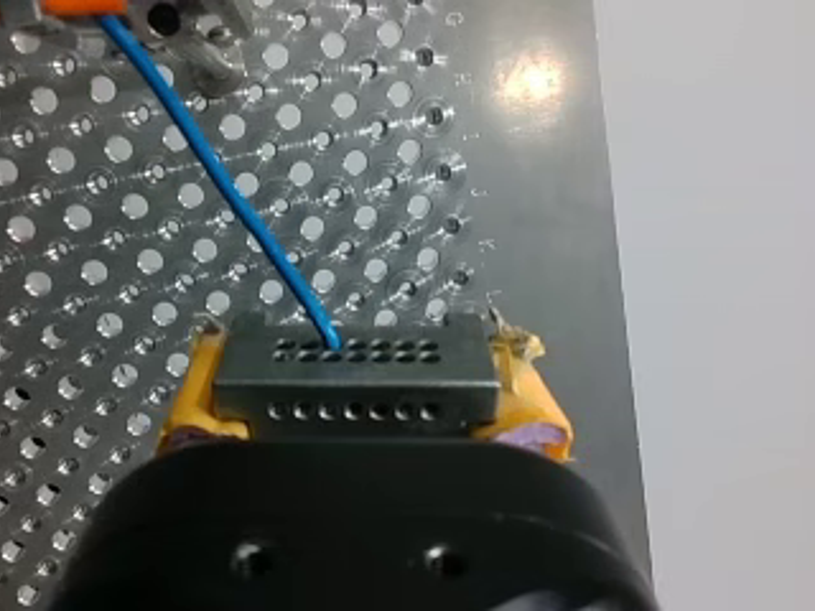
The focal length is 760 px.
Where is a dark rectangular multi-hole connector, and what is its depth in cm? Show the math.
Pixel: (406, 385)
Endpoints: (215, 376), (495, 376)
Apparent span = 495 − 215 = 280 px
Actual span ≈ 4.3 cm
Depth = focal length × actual span ÷ apparent span = 760 × 4.3 ÷ 280 = 11.7 cm
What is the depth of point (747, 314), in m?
0.353
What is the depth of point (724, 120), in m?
0.329
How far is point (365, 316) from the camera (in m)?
0.318
